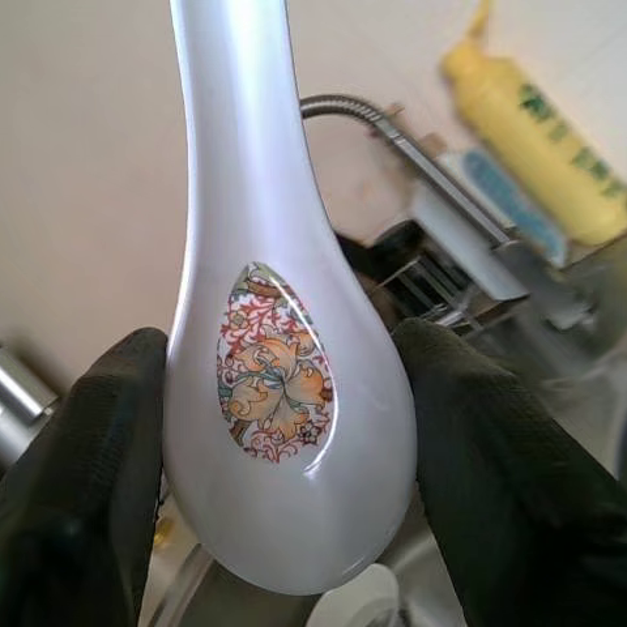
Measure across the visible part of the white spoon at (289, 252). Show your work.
Actual size ≈ 9.6 cm
Opposite edges: (289, 42), (289, 592)
Apparent size = 592 - 42 = 550 px
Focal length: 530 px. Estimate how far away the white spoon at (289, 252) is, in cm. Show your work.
Distance from the camera = focal length × actual size / apparent size = 530 × 9.6 / 550 = 9.3 cm
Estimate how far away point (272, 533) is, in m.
0.091
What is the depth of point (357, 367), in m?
0.089
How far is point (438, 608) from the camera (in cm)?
46.7
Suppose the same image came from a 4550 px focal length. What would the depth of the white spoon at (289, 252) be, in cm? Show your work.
Distance from the camera = focal length × actual size / apparent size = 4550 × 9.6 / 550 = 79.4 cm
